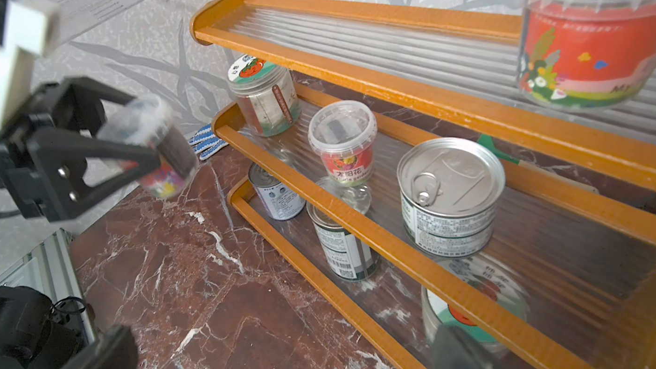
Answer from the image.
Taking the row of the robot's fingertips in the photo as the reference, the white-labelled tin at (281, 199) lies above it.
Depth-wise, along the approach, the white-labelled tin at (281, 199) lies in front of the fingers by 352 mm.
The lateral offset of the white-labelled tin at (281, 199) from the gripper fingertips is 5 mm to the left.
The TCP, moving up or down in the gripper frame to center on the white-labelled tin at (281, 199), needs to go 185 mm down.
